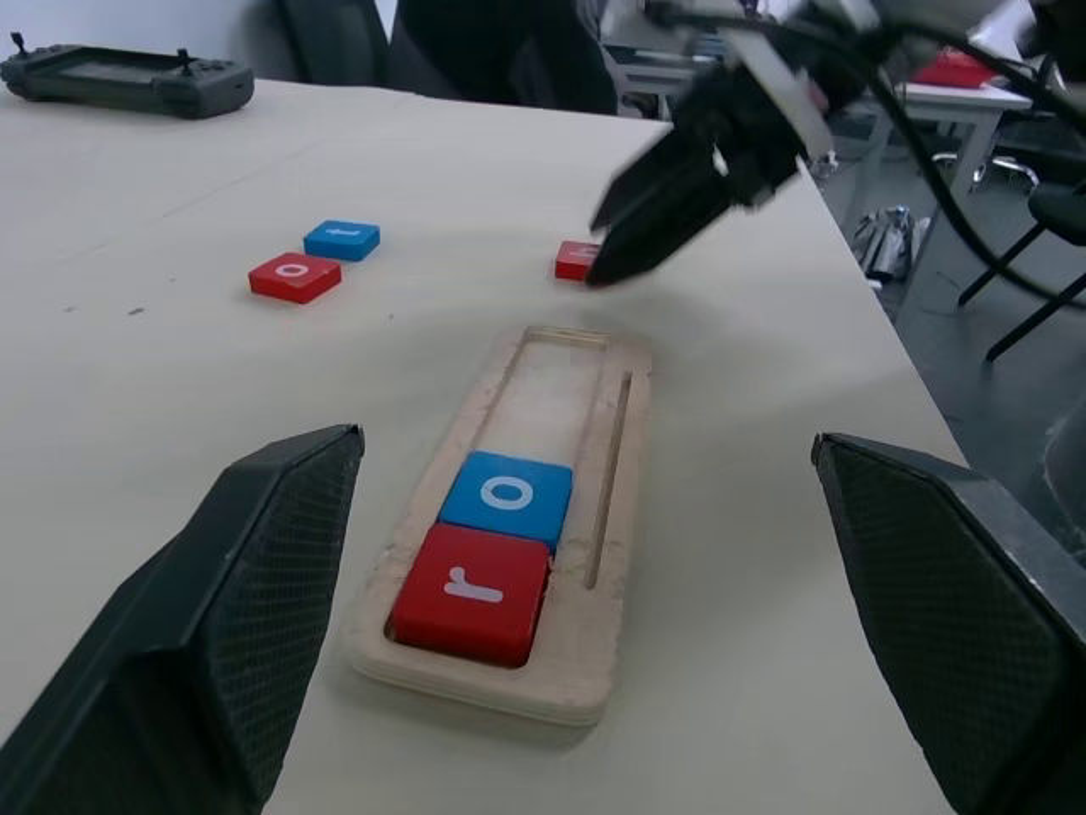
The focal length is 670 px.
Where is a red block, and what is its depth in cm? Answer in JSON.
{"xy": [469, 598], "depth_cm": 15.5}
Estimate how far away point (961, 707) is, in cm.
6.9
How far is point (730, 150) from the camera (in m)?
0.27
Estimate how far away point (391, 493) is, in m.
0.21
